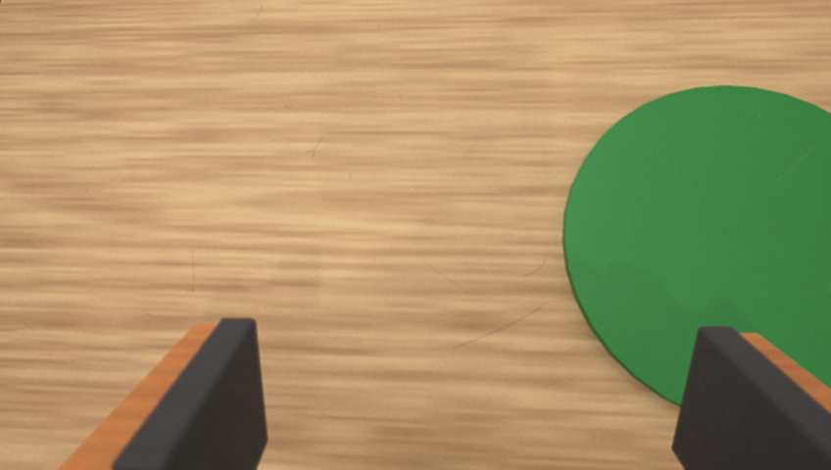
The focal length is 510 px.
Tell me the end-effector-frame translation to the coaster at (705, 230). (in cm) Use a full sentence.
Shift 6.9 centimetres to the right, 1.0 centimetres up and 5.7 centimetres forward.

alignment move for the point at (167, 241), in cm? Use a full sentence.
8.6 centimetres to the left and 0.2 centimetres up should do it.

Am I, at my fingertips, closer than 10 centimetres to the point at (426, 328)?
yes

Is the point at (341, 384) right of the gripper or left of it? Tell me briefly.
The point at (341, 384)? left.

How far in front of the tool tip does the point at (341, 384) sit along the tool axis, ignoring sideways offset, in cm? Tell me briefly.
4.2 centimetres forward.

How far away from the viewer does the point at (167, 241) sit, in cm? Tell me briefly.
It's roughly 15.5 centimetres from the lens.

